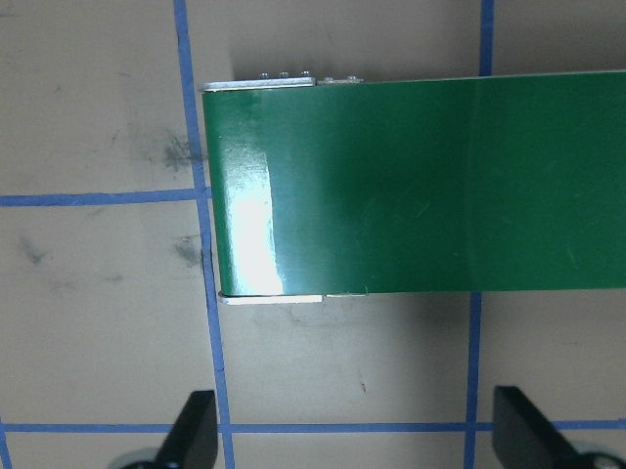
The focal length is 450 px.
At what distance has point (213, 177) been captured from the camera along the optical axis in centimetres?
32.9

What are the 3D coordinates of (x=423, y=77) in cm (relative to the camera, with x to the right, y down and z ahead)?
(8.6, -12.7, 36.8)

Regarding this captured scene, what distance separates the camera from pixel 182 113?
386mm

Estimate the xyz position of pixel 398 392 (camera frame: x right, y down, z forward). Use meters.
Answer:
(0.078, 0.153, 0.435)

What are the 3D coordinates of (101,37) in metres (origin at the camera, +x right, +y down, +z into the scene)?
(-0.180, -0.164, 0.375)

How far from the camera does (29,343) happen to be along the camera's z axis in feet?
1.46

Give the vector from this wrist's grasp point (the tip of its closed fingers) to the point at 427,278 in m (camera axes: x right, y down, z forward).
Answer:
(0.071, -0.025, 0.179)

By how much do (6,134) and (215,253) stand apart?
0.695ft

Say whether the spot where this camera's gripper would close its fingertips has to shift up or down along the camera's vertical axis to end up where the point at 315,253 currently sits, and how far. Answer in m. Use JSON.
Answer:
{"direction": "up", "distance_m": 0.044}

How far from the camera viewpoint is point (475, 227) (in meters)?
0.33

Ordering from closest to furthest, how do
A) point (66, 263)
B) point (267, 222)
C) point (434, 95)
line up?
point (434, 95)
point (267, 222)
point (66, 263)

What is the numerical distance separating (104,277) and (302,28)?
0.29 m

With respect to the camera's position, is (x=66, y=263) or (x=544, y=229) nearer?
(x=544, y=229)

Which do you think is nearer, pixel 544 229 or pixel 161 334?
pixel 544 229

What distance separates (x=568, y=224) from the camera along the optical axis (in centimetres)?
32.6

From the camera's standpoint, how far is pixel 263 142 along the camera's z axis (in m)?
0.32

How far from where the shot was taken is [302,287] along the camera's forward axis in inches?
13.51

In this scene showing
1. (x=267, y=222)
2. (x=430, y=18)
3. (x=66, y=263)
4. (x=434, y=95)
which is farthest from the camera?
(x=66, y=263)

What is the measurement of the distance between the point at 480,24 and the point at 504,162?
0.12 meters

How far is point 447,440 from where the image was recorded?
0.44 meters

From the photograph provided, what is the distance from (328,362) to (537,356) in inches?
7.66

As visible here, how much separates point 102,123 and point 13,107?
0.264 ft

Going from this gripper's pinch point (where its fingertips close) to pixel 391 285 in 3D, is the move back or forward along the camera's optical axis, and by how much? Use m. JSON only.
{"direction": "forward", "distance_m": 0.181}

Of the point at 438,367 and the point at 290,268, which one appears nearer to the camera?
the point at 290,268

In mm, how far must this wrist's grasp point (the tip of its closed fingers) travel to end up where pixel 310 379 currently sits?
290

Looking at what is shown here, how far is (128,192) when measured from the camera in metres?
0.41

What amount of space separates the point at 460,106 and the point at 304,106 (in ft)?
0.35
